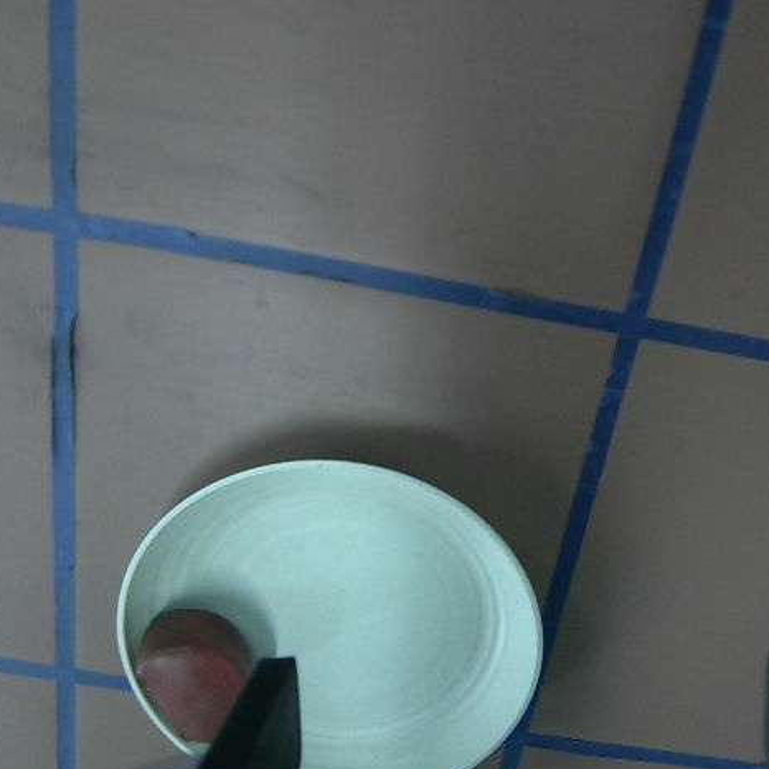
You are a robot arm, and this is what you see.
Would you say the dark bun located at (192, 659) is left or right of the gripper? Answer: left
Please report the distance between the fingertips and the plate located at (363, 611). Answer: 0.236m
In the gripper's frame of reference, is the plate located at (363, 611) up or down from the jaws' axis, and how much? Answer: down: 0.072m
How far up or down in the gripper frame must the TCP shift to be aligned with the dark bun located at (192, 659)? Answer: down: 0.080m
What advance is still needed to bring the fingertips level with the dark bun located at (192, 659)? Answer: 0.179m
